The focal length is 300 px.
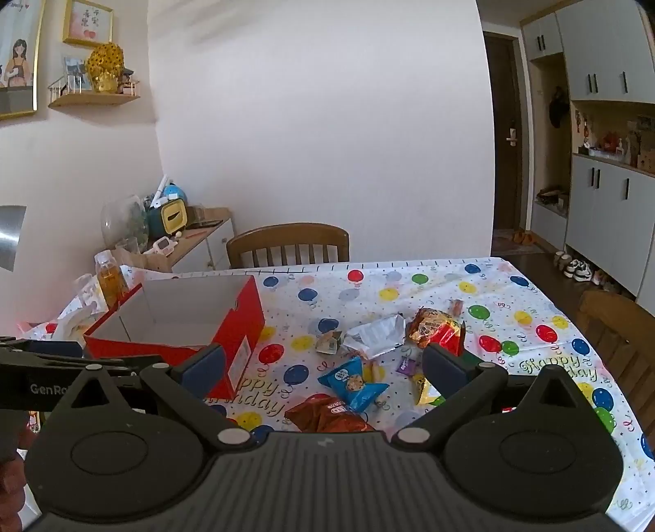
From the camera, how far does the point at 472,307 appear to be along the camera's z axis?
0.55m

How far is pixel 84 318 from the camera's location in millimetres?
496

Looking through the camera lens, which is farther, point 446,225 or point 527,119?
point 527,119

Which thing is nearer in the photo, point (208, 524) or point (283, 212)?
point (208, 524)

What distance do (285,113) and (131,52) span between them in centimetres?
85.6

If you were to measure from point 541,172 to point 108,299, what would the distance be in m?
3.38

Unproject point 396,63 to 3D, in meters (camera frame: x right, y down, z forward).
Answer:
(0.309, -0.902, 1.066)

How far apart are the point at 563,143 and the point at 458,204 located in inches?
84.03

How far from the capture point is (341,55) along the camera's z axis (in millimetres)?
1073

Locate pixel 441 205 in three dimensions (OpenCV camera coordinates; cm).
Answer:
(54.2, -31.6, 132.1)

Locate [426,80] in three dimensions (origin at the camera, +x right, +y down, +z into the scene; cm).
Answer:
(44.4, -83.7, 108.3)

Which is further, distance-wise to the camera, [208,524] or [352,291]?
[352,291]

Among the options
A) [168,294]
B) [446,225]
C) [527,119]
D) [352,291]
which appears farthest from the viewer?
[527,119]

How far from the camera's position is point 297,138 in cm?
125.2

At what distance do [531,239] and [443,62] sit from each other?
225.3cm

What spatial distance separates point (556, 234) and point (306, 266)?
257.4 centimetres

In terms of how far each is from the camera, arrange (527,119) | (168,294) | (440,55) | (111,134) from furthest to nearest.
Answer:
(527,119) > (440,55) > (111,134) > (168,294)

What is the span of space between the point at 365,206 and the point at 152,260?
923 mm

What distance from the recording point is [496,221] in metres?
2.78

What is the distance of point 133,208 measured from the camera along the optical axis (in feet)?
3.29

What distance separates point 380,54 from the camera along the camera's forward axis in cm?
105.4

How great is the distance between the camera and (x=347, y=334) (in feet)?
1.54

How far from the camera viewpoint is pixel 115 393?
0.208ft
